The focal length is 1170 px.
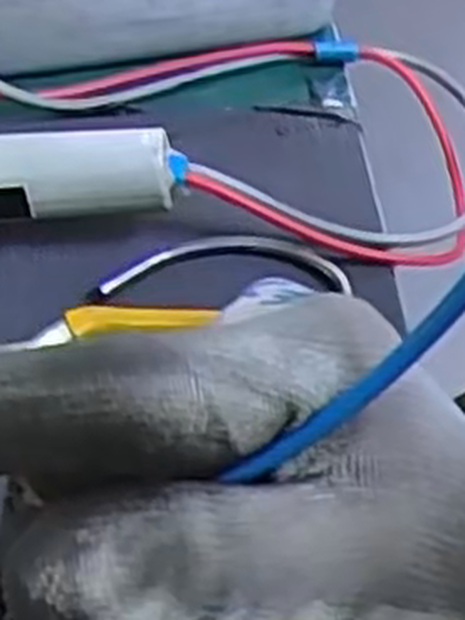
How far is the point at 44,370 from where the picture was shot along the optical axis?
192 mm

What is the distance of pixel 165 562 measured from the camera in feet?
0.633

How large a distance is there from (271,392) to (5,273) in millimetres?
261

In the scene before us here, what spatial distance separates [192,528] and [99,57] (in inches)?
13.80

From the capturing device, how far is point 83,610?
190 mm

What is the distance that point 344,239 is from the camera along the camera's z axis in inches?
17.15

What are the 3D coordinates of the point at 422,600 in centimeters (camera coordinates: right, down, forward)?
(3.4, 5.1, 20.3)

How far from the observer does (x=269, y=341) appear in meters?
0.204

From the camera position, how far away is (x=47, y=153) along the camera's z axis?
16.49 inches

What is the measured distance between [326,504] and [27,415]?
0.054 metres

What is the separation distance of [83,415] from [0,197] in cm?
24.0

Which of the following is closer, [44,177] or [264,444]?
[264,444]

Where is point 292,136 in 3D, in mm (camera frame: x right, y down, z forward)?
(25, -71, 486)

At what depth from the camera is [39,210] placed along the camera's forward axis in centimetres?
42.0

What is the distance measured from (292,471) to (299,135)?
0.294 m

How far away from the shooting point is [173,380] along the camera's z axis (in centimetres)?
19.5

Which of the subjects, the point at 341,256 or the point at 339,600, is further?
the point at 341,256

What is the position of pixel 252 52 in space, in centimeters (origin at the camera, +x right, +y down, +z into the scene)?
(0.9, -11.2, 51.7)

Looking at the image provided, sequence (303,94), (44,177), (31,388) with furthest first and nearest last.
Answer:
(303,94) > (44,177) > (31,388)

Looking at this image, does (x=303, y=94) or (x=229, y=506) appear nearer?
(x=229, y=506)

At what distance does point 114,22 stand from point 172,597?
35.1cm

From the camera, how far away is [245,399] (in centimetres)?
19.9

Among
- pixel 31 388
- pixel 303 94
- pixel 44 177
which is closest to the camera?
pixel 31 388
